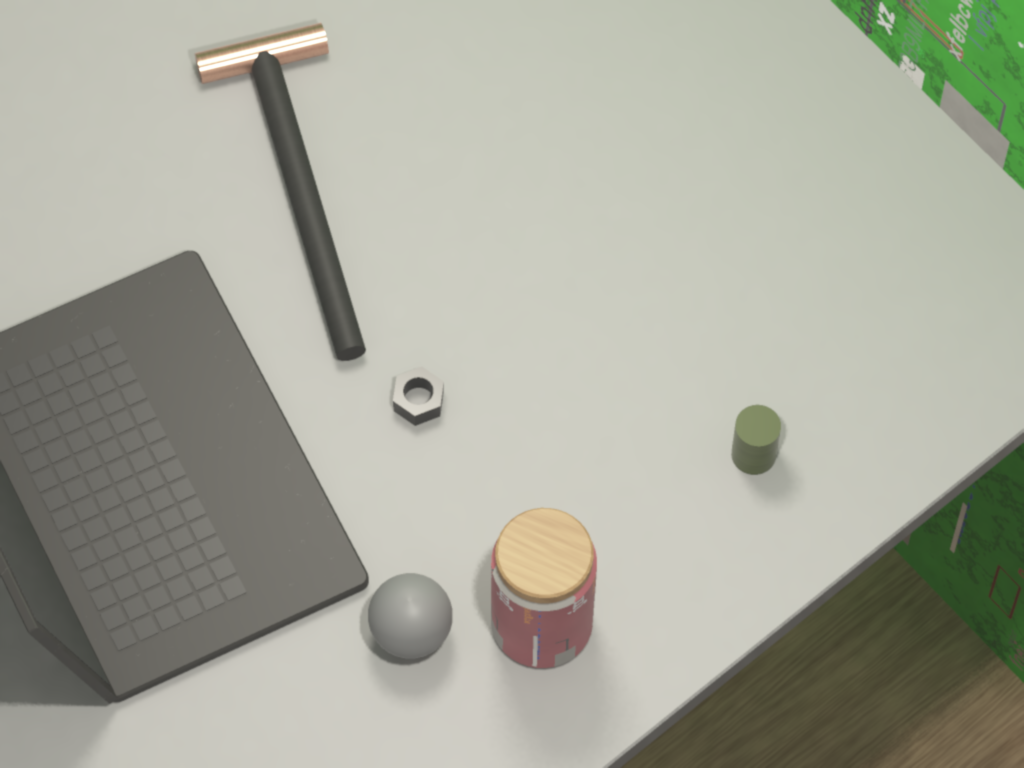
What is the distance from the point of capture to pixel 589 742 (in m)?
3.041

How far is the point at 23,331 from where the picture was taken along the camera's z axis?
3.178 meters

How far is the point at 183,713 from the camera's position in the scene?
304.9 centimetres

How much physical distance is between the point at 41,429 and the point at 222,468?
0.494 ft

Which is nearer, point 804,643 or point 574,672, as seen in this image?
point 574,672

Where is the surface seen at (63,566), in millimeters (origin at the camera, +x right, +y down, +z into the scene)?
(-355, 145, 3089)

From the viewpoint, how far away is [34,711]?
304.9 cm

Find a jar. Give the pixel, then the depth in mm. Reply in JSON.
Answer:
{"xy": [543, 587], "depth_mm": 2941}

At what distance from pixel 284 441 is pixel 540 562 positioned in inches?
11.47

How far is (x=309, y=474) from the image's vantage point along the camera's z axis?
3125 millimetres

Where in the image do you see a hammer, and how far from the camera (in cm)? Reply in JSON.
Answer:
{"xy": [294, 163], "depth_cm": 323.1}

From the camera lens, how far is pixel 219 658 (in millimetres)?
3069

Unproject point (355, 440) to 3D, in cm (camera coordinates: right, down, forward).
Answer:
(-12.7, 4.6, 315.1)

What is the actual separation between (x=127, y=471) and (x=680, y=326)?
18.40 inches

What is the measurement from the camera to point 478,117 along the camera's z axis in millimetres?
3281

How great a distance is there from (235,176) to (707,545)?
0.511 metres

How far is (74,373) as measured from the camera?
3161mm

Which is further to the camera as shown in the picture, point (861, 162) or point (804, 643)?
point (804, 643)

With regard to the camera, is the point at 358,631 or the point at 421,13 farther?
the point at 421,13
